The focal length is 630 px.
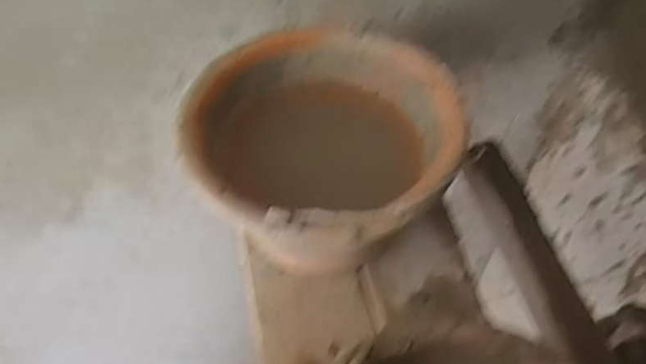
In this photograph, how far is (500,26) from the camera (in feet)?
2.722

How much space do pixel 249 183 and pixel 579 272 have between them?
0.627 m

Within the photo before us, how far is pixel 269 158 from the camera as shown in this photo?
0.652 m

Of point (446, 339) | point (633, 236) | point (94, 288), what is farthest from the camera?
point (94, 288)

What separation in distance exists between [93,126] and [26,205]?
7.22 inches

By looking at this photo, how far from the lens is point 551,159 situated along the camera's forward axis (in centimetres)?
103.1

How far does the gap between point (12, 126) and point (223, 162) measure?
304 mm

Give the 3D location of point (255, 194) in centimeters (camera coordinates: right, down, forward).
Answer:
(-7.0, 1.3, 65.2)

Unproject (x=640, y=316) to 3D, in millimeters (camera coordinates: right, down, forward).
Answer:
(348, 148, 692)

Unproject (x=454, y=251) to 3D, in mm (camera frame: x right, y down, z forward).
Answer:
(142, 75, 683)

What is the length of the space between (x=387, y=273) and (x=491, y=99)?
1.253ft

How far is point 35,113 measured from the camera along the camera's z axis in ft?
2.460

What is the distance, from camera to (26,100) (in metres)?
0.732

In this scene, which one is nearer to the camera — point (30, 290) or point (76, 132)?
point (76, 132)

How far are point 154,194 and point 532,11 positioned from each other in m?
0.581

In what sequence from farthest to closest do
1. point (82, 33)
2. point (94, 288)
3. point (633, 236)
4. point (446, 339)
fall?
1. point (94, 288)
2. point (633, 236)
3. point (82, 33)
4. point (446, 339)

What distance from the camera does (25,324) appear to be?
1.143 metres

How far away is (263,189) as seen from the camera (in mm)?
654

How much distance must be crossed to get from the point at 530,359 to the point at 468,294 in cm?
21.6

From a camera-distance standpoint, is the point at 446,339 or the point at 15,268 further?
the point at 15,268

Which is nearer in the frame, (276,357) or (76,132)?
(276,357)

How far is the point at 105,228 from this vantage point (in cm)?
97.2

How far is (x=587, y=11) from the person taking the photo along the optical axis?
0.825 metres
